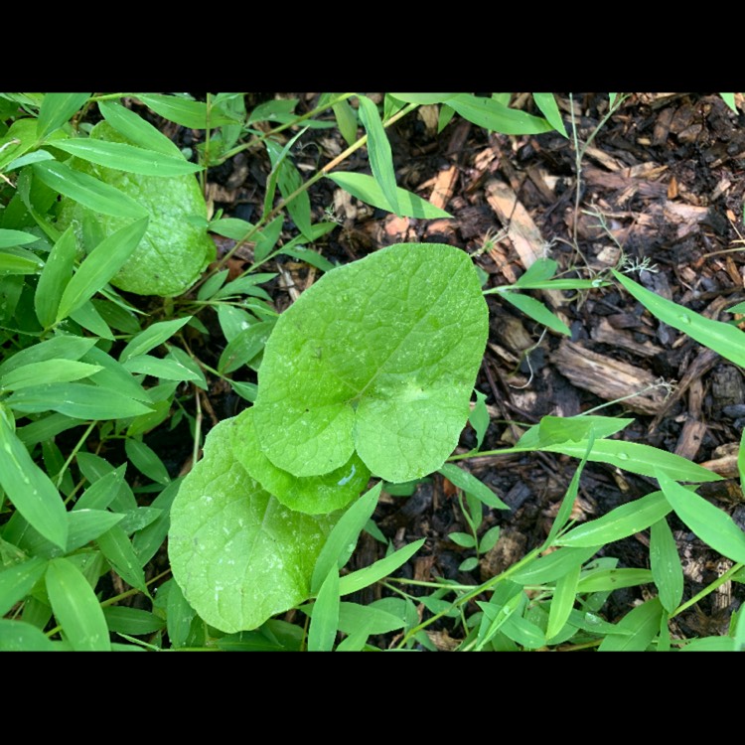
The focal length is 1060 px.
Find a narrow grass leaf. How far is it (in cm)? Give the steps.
Position in the image: (638, 458)
Opposite edges: (538, 448), (719, 476)
Span in pixels = sqrt((719 - 538)^2 + (476 - 448)^2) = 183 px
True span ≈ 7.3 cm
Depth = focal length * true span / span in pixels = 1060 * 7.3 / 183 = 42.3 cm
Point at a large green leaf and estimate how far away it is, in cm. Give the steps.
Position in the image: (375, 365)
Opposite edges: (280, 466), (471, 263)
Span in pixels = sqrt((471 - 280)^2 + (466 - 263)^2) = 279 px
True span ≈ 11.0 cm
Depth = focal length * true span / span in pixels = 1060 * 11.0 / 279 = 41.8 cm
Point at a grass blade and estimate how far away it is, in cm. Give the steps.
Position in the image: (127, 157)
Opposite edges: (55, 143), (201, 170)
Span in pixels = sqrt((201 - 55)^2 + (170 - 143)^2) = 148 px
True span ≈ 5.7 cm
Depth = focal length * true span / span in pixels = 1060 * 5.7 / 148 = 40.8 cm
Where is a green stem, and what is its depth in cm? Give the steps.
Position in the image: (300, 191)
Opposite edges: (193, 288), (415, 103)
Span in pixels = sqrt((415 - 193)^2 + (288 - 103)^2) = 289 px
True span ≈ 13.4 cm
Depth = focal length * true span / span in pixels = 1060 * 13.4 / 289 = 49.1 cm
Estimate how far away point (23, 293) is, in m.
0.44
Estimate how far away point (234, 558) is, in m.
0.42
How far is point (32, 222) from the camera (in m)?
0.45
